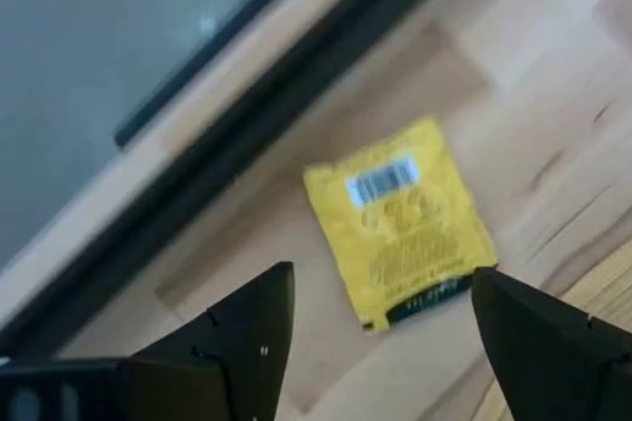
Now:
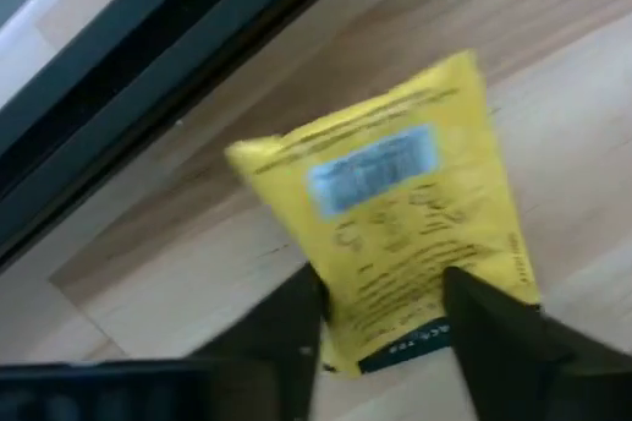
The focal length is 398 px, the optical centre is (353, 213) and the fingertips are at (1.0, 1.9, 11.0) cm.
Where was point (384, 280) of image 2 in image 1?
[398, 252]
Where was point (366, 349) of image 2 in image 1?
[388, 304]
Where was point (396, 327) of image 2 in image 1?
[409, 287]
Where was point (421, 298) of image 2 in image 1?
[424, 266]
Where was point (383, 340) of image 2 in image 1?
[398, 297]
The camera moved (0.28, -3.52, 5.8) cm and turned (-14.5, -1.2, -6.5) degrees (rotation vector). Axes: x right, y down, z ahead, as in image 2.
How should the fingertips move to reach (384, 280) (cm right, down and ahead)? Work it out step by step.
Match in image 1: (398, 252)
Lens distortion: small
Without the rotation = (398, 252) rotated by (14.5, 1.2, 6.5) degrees = (408, 156)
Shift in y = 156 - 280 = -124 px
Pixels from centre = 156 - 213 = -57 px
Depth = (focal length × move down - pixels from centre × move ahead) / shift = (398 × (-3.52) - (-57) × 5.8) / (-124) = (-1400.96 - (-330.6)) / (-124) = -1070.36 / (-124) = 8.6 cm
Right of the camera = (x - centre x) × depth / focal length = (384 - 353) × 8.6 / 398 = 0.7 cm
Down from the camera = (y - centre y) × depth / focal length = (280 - 213) × 8.6 / 398 = 1.4 cm
Offset = (right, down, depth) - fingertips = (0.7, 1.4, 8.6) - (1.0, 1.9, 11.0) = (-0.3, -0.5, -2.4) cm
Between the fingers? maybe
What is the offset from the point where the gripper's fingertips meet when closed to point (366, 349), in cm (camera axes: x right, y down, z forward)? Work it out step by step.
Match in image 1: (388, 304)
Lens distortion: small
Without the rotation = (388, 304) rotated by (14.5, 1.2, 6.5) degrees = (391, 206)
Shift in y = 206 - 349 = -143 px
Pixels from centre = 206 - 213 = -7 px
Depth = (focal length × move down - pixels from centre × move ahead) / shift = (398 × (-3.52) - (-7) × 5.8) / (-143) = (-1400.96 - (-40.6)) / (-143) = -1360.36 / (-143) = 9.5 cm
Right of the camera = (x - centre x) × depth / focal length = (366 - 353) × 9.5 / 398 = 0.3 cm
Down from the camera = (y - centre y) × depth / focal length = (349 - 213) × 9.5 / 398 = 3.2 cm
Offset = (right, down, depth) - fingertips = (0.3, 3.2, 9.5) - (1.0, 1.9, 11.0) = (-0.7, 1.3, -1.5) cm
Between the fingers? yes
